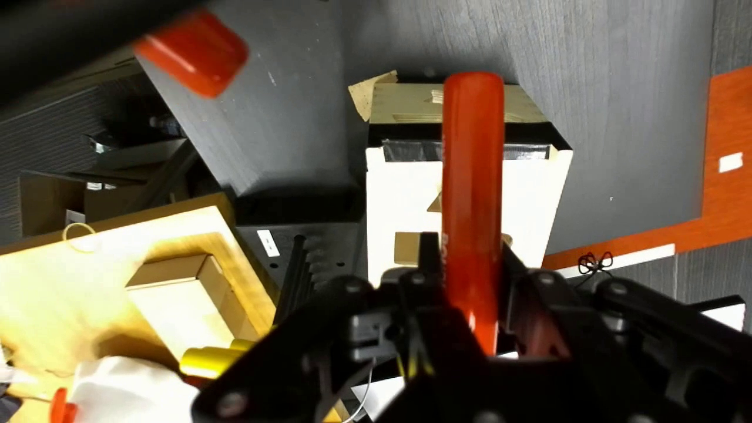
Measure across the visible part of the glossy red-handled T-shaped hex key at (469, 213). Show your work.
True span ≈ 1.9 cm
Edge pixels: (442, 213), (500, 214)
Apparent span = √((500 - 442)² + (214 - 213)²) = 58 px
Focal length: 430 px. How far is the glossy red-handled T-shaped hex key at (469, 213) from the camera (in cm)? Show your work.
Depth = focal length · true span / apparent span = 430 · 1.9 / 58 = 14.1 cm
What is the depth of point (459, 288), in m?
0.145
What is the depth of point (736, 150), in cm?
45.1
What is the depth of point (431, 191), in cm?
32.6
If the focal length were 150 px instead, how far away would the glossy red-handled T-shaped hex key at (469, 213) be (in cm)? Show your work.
Depth = focal length · true span / apparent span = 150 · 1.9 / 58 = 4.9 cm
